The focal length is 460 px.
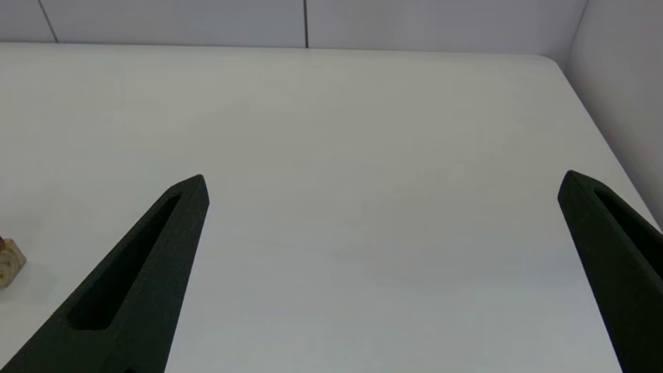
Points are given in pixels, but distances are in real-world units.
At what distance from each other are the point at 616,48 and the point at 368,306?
46.5cm

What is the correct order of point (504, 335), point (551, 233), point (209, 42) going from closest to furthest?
point (504, 335) → point (551, 233) → point (209, 42)

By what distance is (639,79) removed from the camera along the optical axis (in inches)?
19.92

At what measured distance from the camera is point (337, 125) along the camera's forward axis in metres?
0.56

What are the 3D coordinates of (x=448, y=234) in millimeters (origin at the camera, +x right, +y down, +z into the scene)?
(108, 44, 414)

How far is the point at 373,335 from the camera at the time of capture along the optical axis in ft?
1.10

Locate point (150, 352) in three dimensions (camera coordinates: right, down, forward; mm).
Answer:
(-34, 31, 85)

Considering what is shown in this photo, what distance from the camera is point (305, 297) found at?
363 millimetres

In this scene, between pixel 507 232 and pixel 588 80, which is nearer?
pixel 507 232

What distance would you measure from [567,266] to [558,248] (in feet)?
0.07

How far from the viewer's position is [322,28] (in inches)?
27.40

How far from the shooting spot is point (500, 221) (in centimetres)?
42.6

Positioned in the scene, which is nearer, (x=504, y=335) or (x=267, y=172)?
(x=504, y=335)

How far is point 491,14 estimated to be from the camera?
0.66 m

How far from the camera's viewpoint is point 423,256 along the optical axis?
394 mm

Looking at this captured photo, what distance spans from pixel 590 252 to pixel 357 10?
0.62m

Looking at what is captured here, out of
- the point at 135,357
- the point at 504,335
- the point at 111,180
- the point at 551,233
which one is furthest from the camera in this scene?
the point at 111,180

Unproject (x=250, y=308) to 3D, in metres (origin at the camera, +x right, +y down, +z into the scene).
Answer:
(-0.064, 0.096, 0.356)

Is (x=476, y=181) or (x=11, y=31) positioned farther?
(x=11, y=31)

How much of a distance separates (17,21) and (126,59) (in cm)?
19.6

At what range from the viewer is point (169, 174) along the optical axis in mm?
489

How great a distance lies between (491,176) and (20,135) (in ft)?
1.79

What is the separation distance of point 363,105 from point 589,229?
0.49 m
